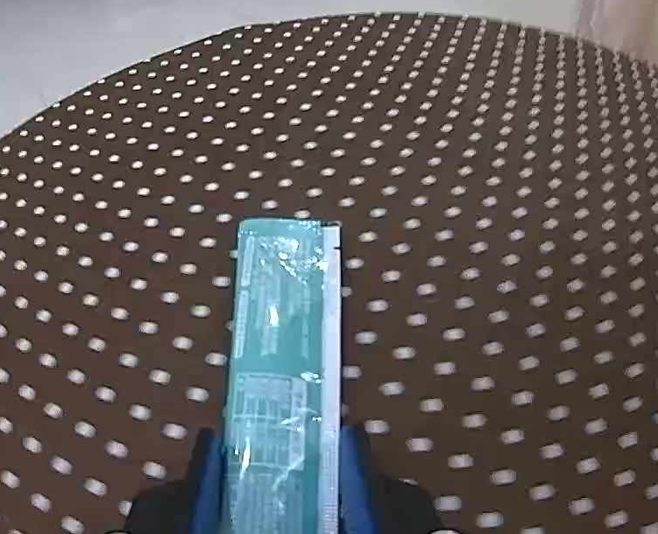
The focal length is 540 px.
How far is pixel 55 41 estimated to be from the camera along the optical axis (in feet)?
6.25

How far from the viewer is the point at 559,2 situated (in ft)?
5.43

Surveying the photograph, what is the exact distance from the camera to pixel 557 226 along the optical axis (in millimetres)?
171

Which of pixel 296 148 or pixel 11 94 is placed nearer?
pixel 296 148

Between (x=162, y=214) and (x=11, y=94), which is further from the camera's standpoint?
(x=11, y=94)

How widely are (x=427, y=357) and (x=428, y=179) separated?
70 mm

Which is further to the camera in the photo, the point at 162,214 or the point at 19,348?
the point at 162,214

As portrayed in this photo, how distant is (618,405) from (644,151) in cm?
12.8

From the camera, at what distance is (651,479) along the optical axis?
0.12 m

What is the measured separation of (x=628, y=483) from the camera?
11.5 cm

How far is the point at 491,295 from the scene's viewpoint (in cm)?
15.3

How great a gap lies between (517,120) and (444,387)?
129 millimetres

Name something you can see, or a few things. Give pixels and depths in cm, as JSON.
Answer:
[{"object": "long teal wrapper", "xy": [284, 425], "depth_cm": 12.6}, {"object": "round brown dotted table", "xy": [536, 249], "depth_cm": 16.4}]

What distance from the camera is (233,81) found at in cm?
22.0

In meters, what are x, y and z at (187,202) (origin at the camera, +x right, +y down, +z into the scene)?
(-0.047, -0.022, 0.177)

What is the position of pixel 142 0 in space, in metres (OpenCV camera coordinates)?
(-0.813, -1.230, 2.132)

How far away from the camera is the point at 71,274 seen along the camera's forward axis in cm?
15.8

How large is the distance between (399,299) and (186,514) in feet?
0.28
